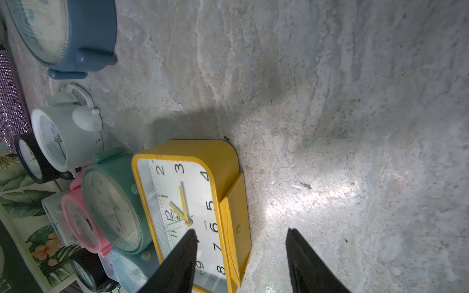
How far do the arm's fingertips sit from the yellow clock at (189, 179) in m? ~0.073 m
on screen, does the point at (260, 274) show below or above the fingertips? below
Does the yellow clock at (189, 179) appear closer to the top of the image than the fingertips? yes
